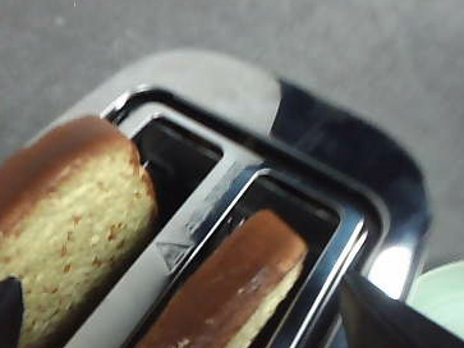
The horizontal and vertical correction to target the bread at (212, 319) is 7 millimetres right and 23 millimetres down.
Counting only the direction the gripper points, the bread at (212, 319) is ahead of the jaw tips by 20 millimetres.
